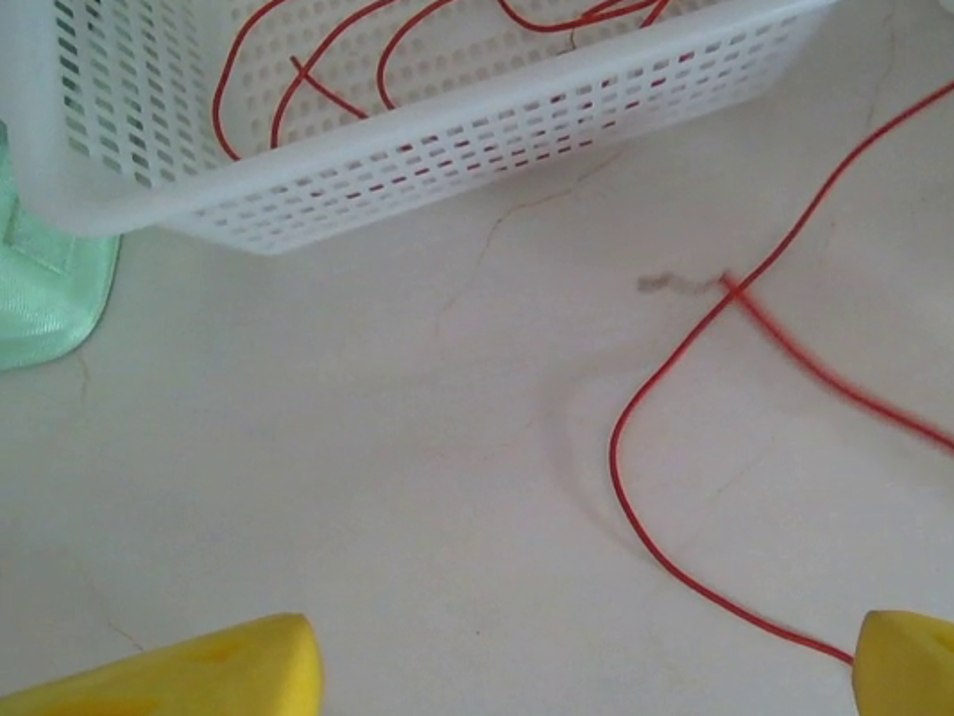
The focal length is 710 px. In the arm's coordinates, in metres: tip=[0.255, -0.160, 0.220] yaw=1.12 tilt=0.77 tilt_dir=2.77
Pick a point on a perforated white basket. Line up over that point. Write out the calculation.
Perforated white basket: pixel (113, 43)
Spot straight below the gripper: (627, 629)
Gap right in the image ~ -0.221 m
Gap up in the image ~ 0.253 m
Image right, in the arm's axes = (cos(yaw), sin(yaw)) = (cos(1.12), sin(1.12)) = (0.436, 0.900)
Image up, in the arm's axes = (-sin(yaw), cos(yaw)) = (-0.900, 0.436)
Move = gap right * image right + gap up * image up = -0.221 * (0.436, 0.900) + 0.253 * (-0.900, 0.436) = (-0.324, -0.089) m
Goal = tip + move = (0.255, -0.160) + (-0.324, -0.089) = (-0.069, -0.249) m
Distance to move = sqrt((-0.324)**2 + (-0.089)**2) = 0.336 m
Already lined up (within 0.02 m)? 0.336 >= 0.02, so no
